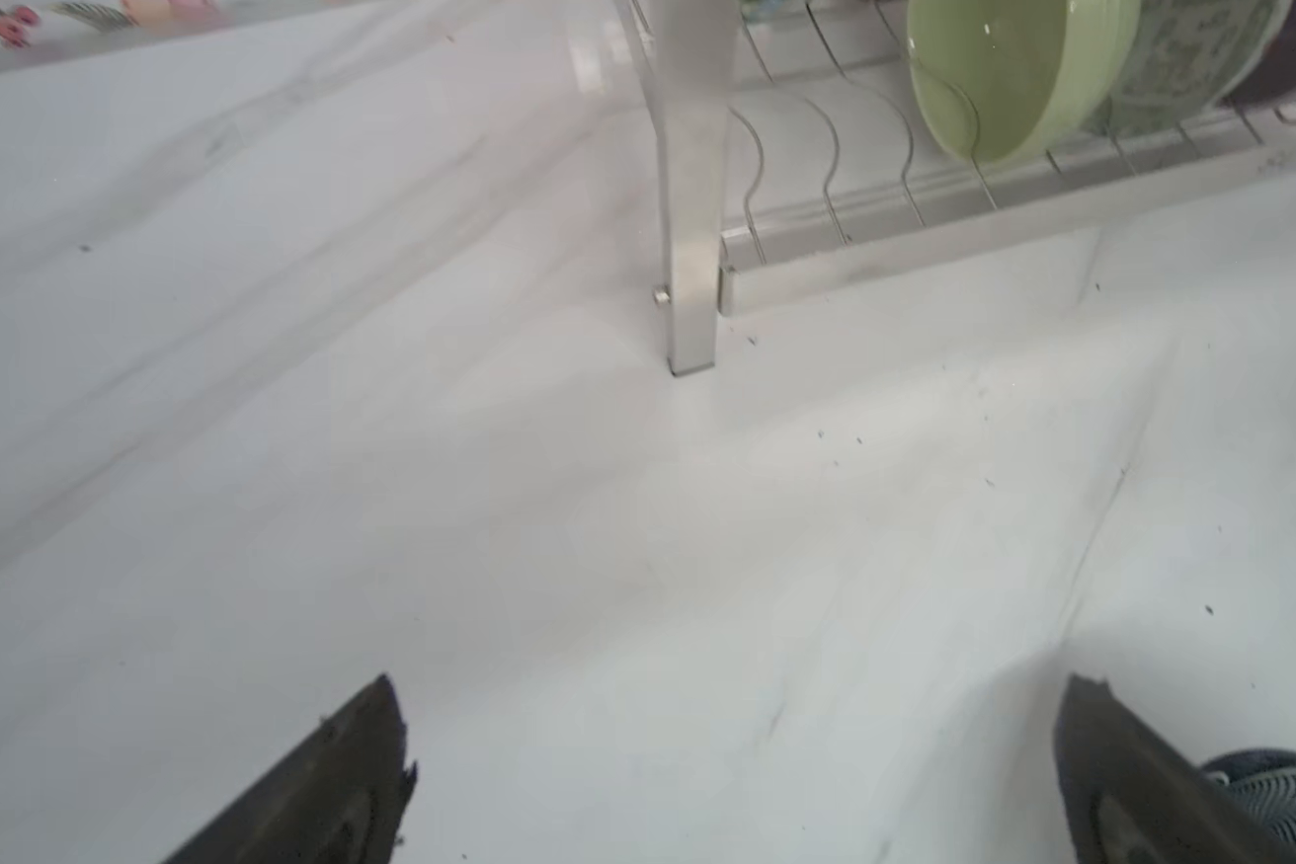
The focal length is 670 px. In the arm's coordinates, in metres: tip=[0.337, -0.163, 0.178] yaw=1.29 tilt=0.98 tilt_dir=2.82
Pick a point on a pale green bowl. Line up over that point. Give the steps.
Pale green bowl: pixel (1021, 7)
Going straight down, the gripper lands at: (700, 741)
Error right in the image ≈ 0.137 m
Error up in the image ≈ 0.265 m
Image right, in the arm's axes = (cos(yaw), sin(yaw)) = (cos(1.29), sin(1.29)) = (0.277, 0.961)
Image up, in the arm's axes = (-sin(yaw), cos(yaw)) = (-0.961, 0.277)
Move = error right · image right + error up · image up = 0.137 · (0.277, 0.961) + 0.265 · (-0.961, 0.277) = (-0.217, 0.205) m
New position = tip + move = (0.337, -0.163) + (-0.217, 0.205) = (0.120, 0.042) m
Length of the move = √((-0.217)² + 0.205²) = 0.299 m
Already lined up (within 0.02 m)? 0.299 ≥ 0.02, so no
